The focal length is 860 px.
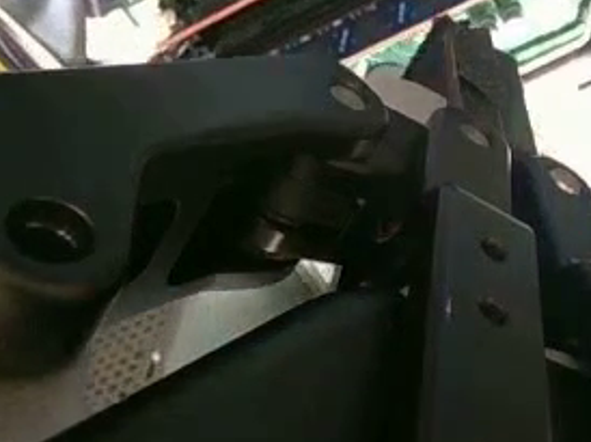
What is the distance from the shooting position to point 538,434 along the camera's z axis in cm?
7.0

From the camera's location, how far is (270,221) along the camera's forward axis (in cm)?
10.9

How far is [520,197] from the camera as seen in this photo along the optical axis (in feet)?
0.39

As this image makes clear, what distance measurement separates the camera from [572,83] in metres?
0.21

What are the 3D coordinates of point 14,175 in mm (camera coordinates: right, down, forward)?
(-23, -4, 76)

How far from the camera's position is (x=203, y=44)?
0.691 feet

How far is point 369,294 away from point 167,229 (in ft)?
0.08

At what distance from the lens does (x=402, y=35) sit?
0.587 feet

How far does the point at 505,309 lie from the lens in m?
0.08

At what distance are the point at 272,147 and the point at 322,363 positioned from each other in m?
0.03

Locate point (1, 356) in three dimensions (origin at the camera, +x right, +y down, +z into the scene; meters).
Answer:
(-0.022, 0.010, 0.072)

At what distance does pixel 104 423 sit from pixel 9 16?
0.19 m

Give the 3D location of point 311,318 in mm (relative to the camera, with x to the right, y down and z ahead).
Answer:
(2, 9, 82)

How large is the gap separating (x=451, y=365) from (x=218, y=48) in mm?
154

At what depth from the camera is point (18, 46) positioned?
23.2cm

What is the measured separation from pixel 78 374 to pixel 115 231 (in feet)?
0.04

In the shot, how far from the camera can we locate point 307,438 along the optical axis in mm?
71
